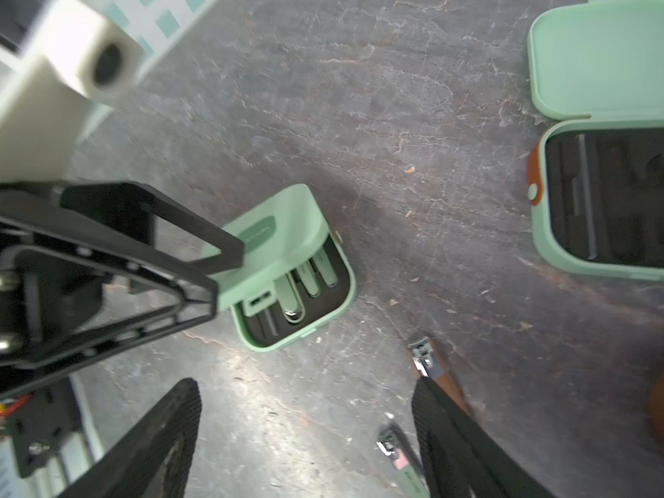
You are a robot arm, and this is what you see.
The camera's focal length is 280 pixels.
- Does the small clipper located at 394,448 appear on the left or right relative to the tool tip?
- Right!
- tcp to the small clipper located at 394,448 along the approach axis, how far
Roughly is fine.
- 2 in forward.
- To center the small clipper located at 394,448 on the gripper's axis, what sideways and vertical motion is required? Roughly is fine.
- 2 in right, then 5 in down.
